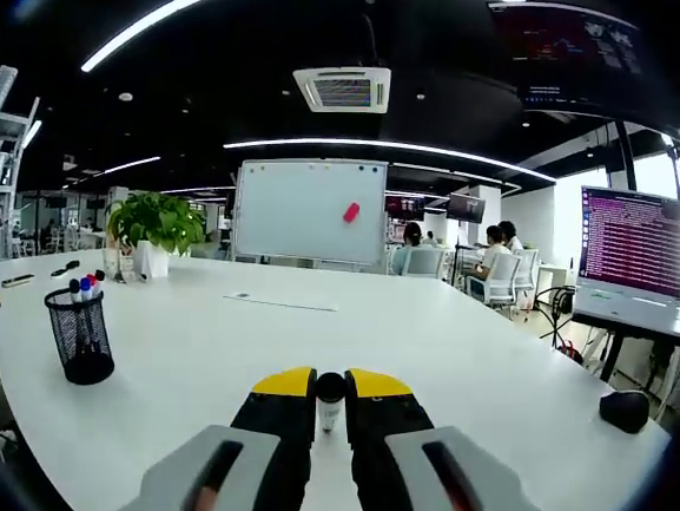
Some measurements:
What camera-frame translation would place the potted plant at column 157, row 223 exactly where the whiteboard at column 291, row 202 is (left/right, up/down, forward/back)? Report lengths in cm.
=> 33.9 to the right / 22.0 up / 79.2 forward
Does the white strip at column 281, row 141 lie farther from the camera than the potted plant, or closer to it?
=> farther
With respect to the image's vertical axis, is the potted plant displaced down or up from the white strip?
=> down
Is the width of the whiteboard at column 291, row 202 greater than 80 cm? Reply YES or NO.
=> NO
